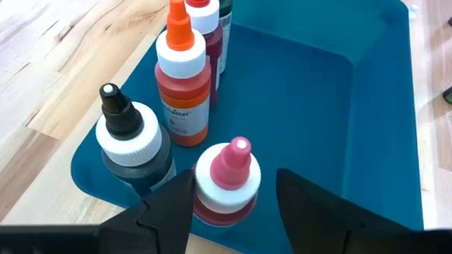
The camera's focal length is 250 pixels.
Packing a shelf left to right in the order shown in the photo, does the pink-capped bottle seen at (227, 168) go in after or before the cap seen at (128, 131)?
Answer: After.
Is the cap seen at (128, 131)'s pixel column index in the image lower than the pink-capped bottle seen at (227, 168)'s?
Answer: Yes.
Lowering the maximum range of a depth filter until one of the orange bottle seen at (184, 68) or the pink-capped bottle seen at (227, 168) is dropped, which goes first?
Answer: The orange bottle.
If a point cloud filter discards everything nearer than a cutoff distance, which of the orange bottle seen at (184, 68) or the pink-capped bottle seen at (227, 168) could survive while the other is cut?
Answer: The orange bottle.
Which of the orange bottle seen at (184, 68) or the cap seen at (128, 131) survives longer if the picture is cropped upward from its bottom?
Answer: The orange bottle.
A scan reads the image's pixels row by row starting from the bottom. Which does it reach first, the orange bottle seen at (184, 68) or the pink-capped bottle seen at (227, 168)?
Answer: The pink-capped bottle.
